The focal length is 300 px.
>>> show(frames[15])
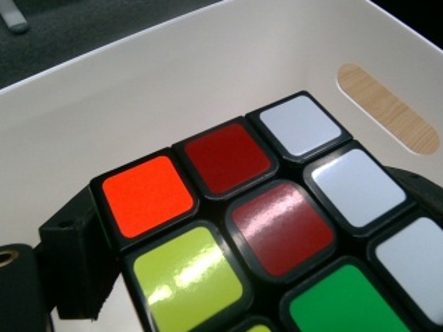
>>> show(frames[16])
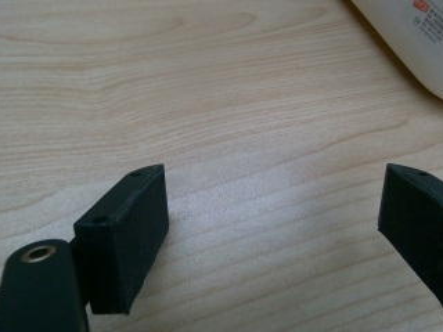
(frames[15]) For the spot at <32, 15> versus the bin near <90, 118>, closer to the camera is the bin near <90, 118>.
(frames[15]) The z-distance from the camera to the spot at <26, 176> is 15.4 centimetres.
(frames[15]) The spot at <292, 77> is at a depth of 24.0 centimetres.
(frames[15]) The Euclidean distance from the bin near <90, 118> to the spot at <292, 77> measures 15.7 centimetres.
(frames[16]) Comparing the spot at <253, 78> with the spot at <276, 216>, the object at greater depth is the spot at <253, 78>.
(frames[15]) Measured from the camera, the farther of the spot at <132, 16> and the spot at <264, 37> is the spot at <132, 16>.
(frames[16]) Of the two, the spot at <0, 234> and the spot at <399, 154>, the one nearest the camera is the spot at <0, 234>.
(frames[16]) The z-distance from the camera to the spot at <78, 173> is 11.7 centimetres.
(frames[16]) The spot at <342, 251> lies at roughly 10.7 centimetres from the camera.
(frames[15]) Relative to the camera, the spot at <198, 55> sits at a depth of 17.6 centimetres.
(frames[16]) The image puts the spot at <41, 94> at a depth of 13.4 centimetres.
